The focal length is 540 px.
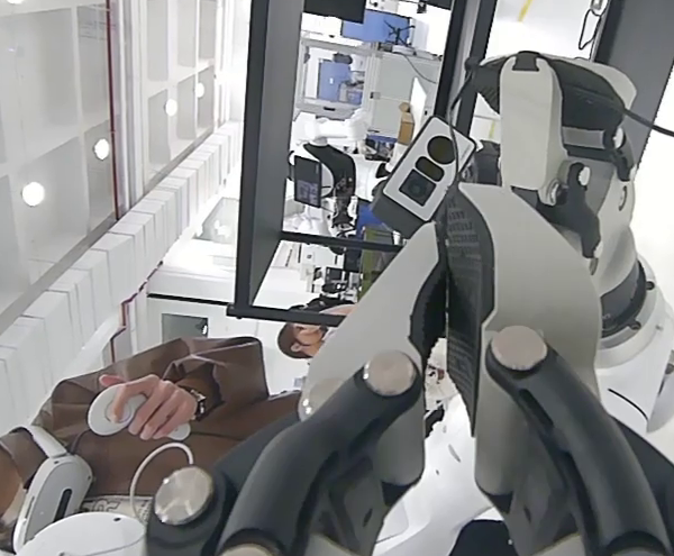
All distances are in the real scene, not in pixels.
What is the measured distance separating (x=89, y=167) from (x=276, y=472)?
5415 mm

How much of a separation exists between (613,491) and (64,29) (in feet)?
16.674

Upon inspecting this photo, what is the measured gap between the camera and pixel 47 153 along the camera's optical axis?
4.473 m

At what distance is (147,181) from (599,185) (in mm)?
5665

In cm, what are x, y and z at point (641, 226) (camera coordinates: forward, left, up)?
(49.6, -29.7, 4.1)

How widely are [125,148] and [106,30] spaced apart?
988 millimetres

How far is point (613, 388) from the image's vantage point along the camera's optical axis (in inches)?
12.22

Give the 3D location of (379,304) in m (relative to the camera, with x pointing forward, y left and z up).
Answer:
(0.104, -0.007, -0.006)

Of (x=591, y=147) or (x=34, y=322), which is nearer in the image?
(x=591, y=147)

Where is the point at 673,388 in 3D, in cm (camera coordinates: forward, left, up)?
(34.8, -22.6, -8.2)

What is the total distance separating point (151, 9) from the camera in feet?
16.078

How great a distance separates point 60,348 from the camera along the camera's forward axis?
4.428 m

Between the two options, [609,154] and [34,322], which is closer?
[609,154]

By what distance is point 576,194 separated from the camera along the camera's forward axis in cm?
19.5

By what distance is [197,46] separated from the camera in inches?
211.62

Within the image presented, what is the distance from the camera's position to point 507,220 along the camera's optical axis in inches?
3.89

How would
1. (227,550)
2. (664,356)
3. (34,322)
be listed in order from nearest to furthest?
(227,550)
(664,356)
(34,322)

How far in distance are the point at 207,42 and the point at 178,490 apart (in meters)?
5.978

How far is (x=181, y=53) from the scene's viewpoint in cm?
533.8

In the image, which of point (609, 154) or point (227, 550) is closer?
point (227, 550)

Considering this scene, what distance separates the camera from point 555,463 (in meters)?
0.070

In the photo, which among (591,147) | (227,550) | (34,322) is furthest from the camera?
(34,322)

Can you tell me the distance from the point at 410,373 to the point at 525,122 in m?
0.130
